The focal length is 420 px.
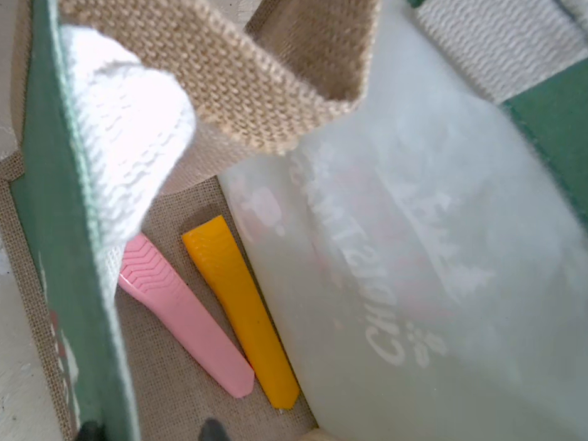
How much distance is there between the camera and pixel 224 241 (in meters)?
0.32

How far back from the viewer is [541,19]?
0.467ft

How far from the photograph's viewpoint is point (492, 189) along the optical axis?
0.18 metres

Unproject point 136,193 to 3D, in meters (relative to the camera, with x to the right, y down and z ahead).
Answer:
(-0.030, -0.005, 0.077)

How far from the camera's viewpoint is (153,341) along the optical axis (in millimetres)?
279

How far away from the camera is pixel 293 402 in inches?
12.89

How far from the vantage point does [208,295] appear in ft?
1.02

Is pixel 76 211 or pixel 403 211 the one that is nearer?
pixel 76 211

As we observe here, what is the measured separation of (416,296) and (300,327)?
4.23 inches

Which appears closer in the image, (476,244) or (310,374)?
(476,244)

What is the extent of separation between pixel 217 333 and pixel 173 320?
0.112 ft

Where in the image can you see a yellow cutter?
[244,316]

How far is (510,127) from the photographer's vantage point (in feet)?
0.54

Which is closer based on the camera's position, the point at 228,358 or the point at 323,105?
the point at 323,105

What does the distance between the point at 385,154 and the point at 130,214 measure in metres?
0.14

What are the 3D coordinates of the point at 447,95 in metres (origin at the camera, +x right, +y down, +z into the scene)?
(0.049, -0.041, 0.169)

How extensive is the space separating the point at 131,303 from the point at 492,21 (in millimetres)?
235

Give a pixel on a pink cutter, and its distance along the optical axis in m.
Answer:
(184, 316), 0.283 m

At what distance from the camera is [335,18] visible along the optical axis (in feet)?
0.36
